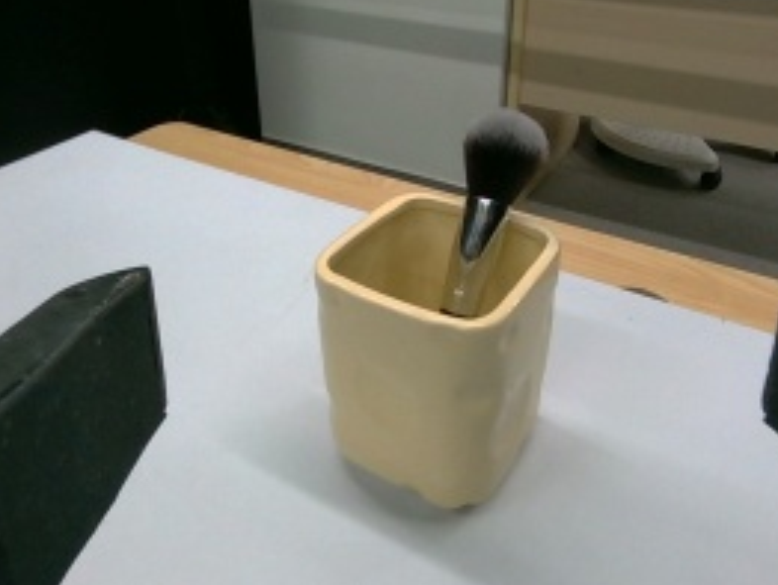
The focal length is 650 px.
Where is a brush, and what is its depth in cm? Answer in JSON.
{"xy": [506, 141], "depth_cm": 25.5}
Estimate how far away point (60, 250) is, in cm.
46.9
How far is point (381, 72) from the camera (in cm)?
169.7
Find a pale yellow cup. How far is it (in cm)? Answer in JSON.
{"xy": [432, 375], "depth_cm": 23.5}
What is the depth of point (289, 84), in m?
1.89
